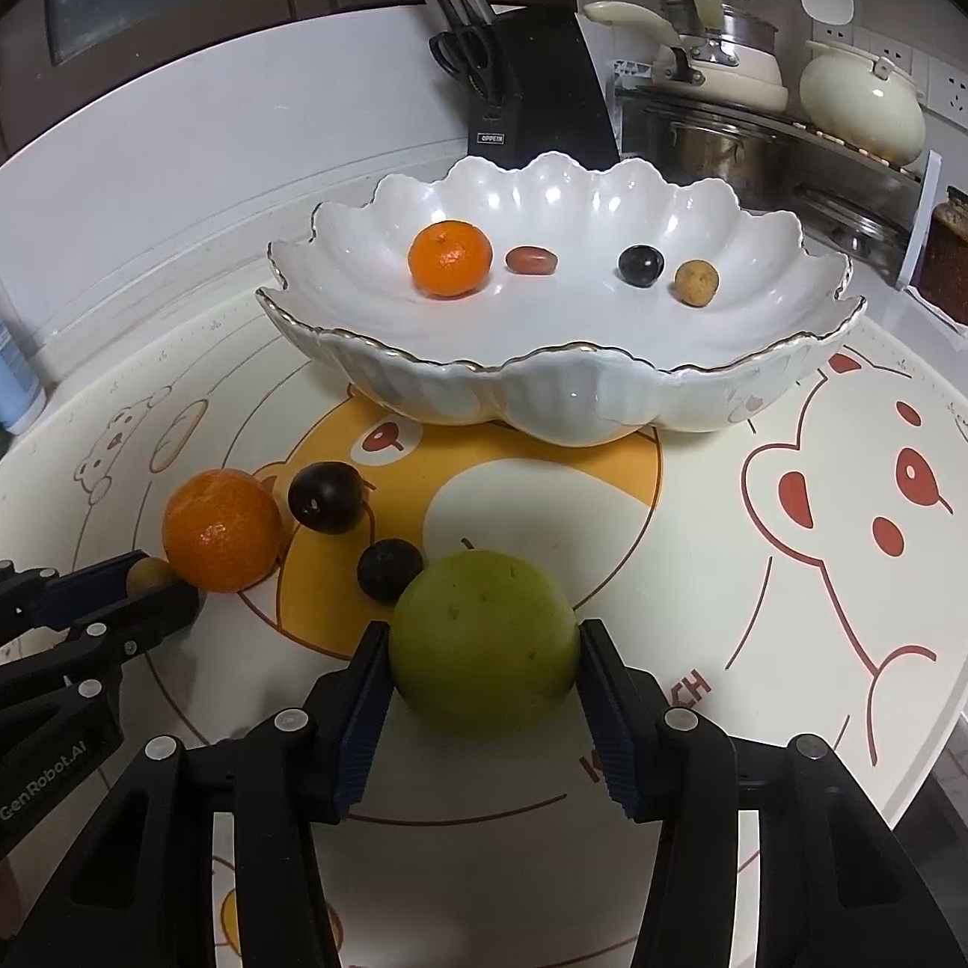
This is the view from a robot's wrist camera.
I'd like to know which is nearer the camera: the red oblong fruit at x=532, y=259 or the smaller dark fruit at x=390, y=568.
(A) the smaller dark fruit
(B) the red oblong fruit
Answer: (A)
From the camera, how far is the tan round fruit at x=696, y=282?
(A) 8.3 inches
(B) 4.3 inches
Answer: (A)
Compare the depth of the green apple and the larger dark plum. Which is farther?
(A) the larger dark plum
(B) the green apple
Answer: (A)
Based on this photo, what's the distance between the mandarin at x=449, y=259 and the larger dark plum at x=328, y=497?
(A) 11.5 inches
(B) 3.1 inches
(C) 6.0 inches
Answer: (C)
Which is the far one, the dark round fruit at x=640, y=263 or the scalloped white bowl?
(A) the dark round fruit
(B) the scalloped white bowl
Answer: (A)
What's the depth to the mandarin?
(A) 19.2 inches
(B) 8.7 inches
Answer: (B)
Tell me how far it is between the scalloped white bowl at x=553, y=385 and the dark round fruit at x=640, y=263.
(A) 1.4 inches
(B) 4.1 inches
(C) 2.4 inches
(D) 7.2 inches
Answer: (D)
